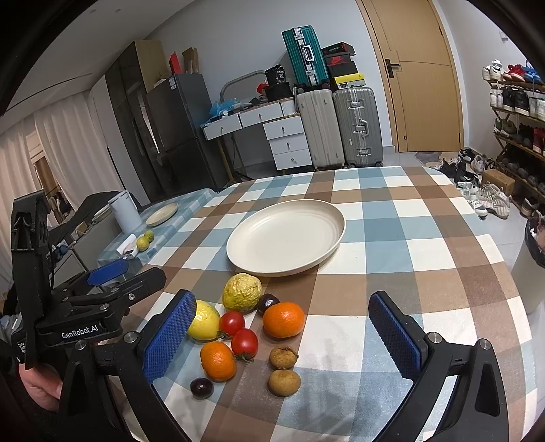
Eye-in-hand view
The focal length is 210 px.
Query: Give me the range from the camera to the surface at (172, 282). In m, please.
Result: Maybe 0.347 m.
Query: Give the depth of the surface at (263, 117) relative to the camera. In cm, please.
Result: Around 168.9 cm.
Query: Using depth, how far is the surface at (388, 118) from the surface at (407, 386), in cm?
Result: Around 243.7 cm.
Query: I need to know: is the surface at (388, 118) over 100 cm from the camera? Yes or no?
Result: yes
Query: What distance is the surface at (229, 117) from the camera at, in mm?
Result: Approximately 1720 mm.
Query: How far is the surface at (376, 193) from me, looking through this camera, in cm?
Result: 41.7 cm from the camera.
